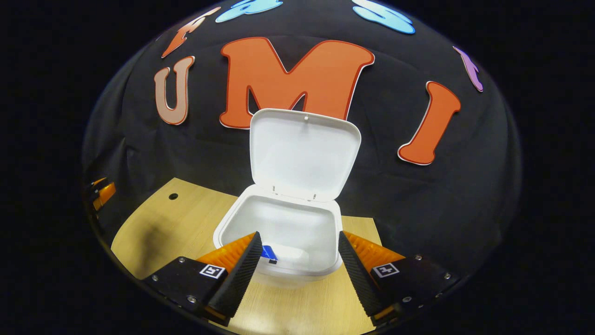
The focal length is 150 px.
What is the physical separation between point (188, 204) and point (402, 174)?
32.56 inches

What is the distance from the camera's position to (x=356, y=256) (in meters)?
0.09

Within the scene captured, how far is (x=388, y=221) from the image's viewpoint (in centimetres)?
56.8

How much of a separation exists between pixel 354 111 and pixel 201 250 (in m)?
0.64

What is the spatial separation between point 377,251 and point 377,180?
0.38 meters

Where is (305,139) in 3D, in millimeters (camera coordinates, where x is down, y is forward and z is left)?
(-58, 236, -11)

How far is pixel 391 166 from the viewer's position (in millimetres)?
377

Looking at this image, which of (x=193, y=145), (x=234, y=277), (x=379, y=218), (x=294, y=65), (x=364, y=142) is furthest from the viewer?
(x=379, y=218)

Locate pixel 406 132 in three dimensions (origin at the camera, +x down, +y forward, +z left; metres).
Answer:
(-0.113, 0.295, -0.273)

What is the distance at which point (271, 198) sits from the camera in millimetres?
312

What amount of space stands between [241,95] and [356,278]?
0.40 m

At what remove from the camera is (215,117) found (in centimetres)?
33.9

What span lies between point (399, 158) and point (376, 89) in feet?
0.74

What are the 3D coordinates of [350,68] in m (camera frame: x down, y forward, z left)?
(-0.233, 0.218, -0.104)

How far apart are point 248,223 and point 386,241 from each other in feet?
2.22

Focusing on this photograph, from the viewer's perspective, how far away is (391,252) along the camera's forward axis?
0.08m

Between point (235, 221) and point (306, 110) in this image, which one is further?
point (306, 110)

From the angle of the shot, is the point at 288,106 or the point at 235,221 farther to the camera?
the point at 288,106

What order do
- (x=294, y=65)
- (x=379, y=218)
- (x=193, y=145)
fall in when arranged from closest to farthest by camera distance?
1. (x=294, y=65)
2. (x=193, y=145)
3. (x=379, y=218)

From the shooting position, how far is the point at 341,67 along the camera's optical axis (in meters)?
0.22

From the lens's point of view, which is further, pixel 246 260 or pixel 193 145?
pixel 193 145

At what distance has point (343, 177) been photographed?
270mm

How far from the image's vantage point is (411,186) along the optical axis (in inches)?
16.13
